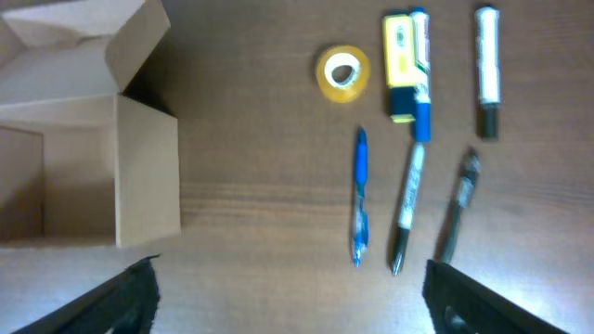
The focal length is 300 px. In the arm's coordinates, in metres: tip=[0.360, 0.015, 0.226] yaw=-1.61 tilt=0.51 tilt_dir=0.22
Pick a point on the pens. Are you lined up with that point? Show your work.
Pens: pixel (407, 209)
Where the gripper would land: (325, 211)
Offset right in the image ≈ 0.085 m
Offset up in the image ≈ 0.004 m
Image right, in the arm's axes = (cos(yaw), sin(yaw)) = (cos(-1.61), sin(-1.61)) = (-0.039, -0.999)
Image up, in the arm's axes = (-sin(yaw), cos(yaw)) = (0.999, -0.039)
Move = offset right * image right + offset up * image up = 0.085 * (-0.039, -0.999) + 0.004 * (0.999, -0.039) = (0.001, -0.085) m
Goal = tip + move = (0.360, 0.015) + (0.001, -0.085) = (0.361, -0.070) m
Distance to move = sqrt(0.001^2 + (-0.085)^2) = 0.085 m
Lined up (within 0.02 m)? 0.085 >= 0.02, so no
